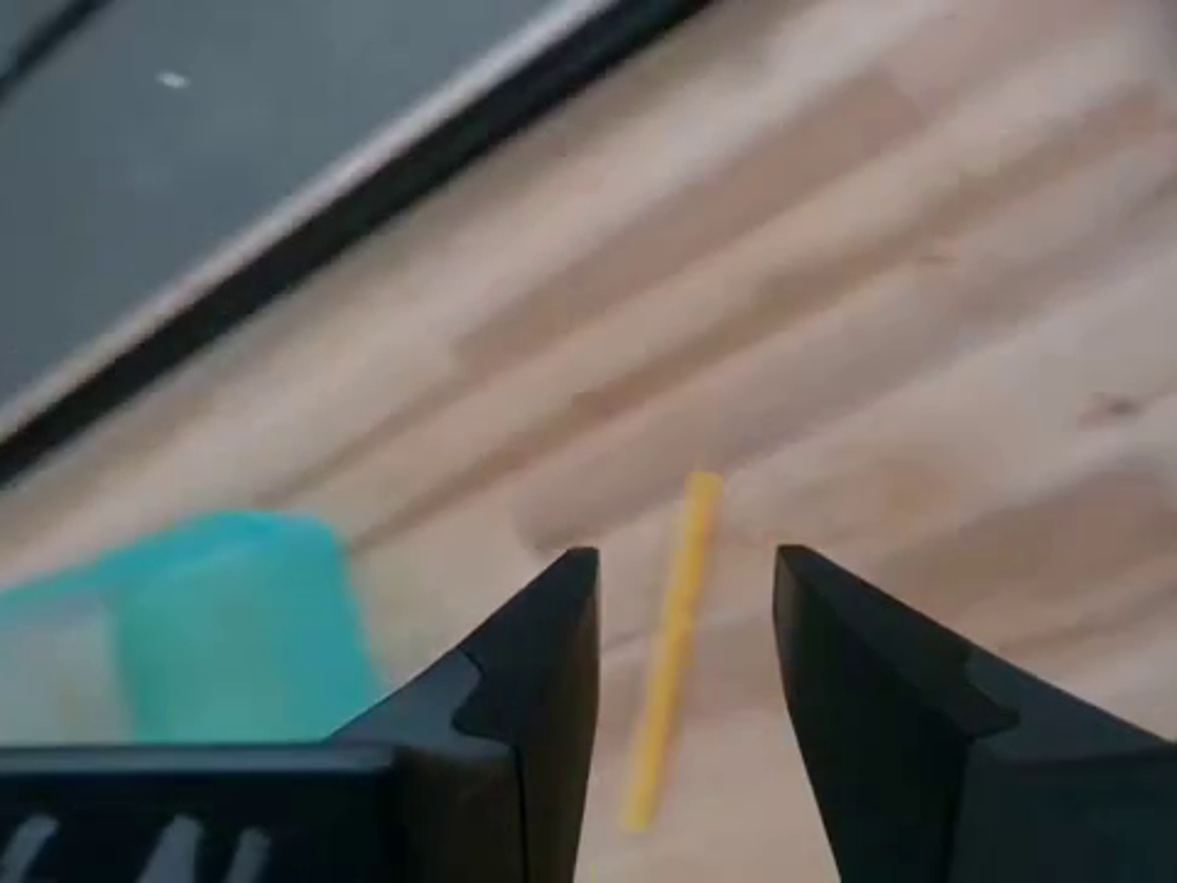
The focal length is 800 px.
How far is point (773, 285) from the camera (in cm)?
34.7
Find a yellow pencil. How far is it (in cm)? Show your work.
Position in the image: (668, 643)
Opposite edges: (634, 830), (709, 473)
Size in the image = sqrt((709 - 634)^2 + (830 - 473)^2) = 365 px
Real size ≈ 16.5 cm
Depth = focal length * real size / size in the image = 800 * 16.5 / 365 = 36.2 cm
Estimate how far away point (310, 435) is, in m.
0.414
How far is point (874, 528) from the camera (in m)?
0.329
